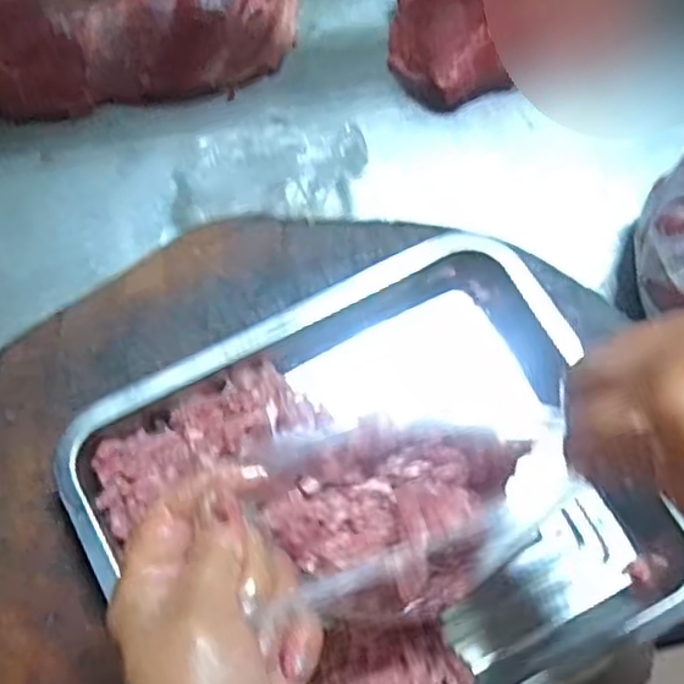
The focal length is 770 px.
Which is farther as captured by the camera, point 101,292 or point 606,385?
point 101,292

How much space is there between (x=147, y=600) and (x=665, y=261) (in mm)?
419

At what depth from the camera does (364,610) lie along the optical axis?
0.340 m

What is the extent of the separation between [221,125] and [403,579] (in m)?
0.462

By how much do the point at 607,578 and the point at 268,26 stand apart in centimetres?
51.3

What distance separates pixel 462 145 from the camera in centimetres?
68.3

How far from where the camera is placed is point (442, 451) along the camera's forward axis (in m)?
0.359

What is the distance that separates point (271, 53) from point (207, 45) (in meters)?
0.059

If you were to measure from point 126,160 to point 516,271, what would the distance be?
343 millimetres

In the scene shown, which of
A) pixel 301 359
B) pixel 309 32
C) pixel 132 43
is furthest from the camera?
pixel 309 32

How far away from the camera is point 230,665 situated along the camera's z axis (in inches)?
10.28

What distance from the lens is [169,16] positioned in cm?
64.1

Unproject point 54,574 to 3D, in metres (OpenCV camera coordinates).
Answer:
(-0.169, 0.137, 0.435)

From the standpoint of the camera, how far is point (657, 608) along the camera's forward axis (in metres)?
0.420

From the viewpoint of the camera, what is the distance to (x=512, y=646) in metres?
0.458

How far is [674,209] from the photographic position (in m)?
0.538

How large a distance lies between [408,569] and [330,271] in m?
0.257

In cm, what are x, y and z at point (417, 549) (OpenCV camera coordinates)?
(3.1, 8.5, 31.2)

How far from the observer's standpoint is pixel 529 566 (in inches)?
18.47

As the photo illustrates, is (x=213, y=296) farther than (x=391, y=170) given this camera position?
No

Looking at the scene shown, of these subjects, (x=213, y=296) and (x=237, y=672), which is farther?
(x=213, y=296)

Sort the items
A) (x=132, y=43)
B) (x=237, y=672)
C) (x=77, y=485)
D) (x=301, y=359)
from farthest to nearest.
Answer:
(x=132, y=43) → (x=301, y=359) → (x=77, y=485) → (x=237, y=672)

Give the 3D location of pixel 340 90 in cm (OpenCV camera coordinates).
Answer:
(-0.3, -21.4, 68.5)
